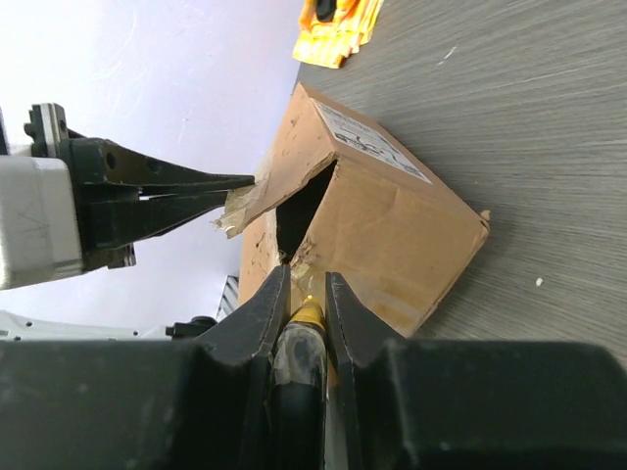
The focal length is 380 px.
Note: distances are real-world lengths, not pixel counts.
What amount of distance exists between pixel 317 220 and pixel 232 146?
2.044 feet

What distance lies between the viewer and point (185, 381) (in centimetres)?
3.6

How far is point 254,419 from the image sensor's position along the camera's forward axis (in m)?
0.06

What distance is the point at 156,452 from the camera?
0.03 meters

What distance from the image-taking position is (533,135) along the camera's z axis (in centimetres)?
26.9

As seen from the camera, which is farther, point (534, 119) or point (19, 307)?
point (19, 307)

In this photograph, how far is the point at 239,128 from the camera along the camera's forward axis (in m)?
0.78

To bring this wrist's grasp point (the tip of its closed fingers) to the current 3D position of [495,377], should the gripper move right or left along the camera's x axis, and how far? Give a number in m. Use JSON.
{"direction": "right", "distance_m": 0.018}

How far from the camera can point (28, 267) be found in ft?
0.39

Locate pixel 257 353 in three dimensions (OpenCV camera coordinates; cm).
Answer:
(-1.1, 2.2, 7.0)

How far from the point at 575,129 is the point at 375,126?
0.625 ft

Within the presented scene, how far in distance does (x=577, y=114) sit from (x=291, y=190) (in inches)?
7.57

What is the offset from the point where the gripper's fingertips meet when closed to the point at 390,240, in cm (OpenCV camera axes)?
(4.7, -1.5, 7.6)

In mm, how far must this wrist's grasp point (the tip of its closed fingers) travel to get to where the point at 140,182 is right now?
111

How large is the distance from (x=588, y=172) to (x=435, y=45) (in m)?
0.23

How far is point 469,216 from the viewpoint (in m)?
0.23

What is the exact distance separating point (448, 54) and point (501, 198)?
0.563 ft

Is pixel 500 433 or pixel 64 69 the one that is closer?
pixel 500 433

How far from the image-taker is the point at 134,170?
19.7 cm

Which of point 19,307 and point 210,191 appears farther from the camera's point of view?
point 19,307

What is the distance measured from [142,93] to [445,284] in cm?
67.3

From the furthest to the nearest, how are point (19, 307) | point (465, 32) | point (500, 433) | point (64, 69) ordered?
point (19, 307), point (64, 69), point (465, 32), point (500, 433)

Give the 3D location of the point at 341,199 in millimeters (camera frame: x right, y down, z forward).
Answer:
(14, -19, 208)

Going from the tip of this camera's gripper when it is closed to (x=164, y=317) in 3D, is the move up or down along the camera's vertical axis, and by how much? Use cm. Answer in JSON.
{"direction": "down", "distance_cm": 15.6}

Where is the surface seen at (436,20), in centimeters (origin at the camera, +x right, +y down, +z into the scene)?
(12.6, -22.3, 39.6)

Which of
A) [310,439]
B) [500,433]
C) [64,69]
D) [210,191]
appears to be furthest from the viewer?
[64,69]

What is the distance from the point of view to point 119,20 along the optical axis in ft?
2.18
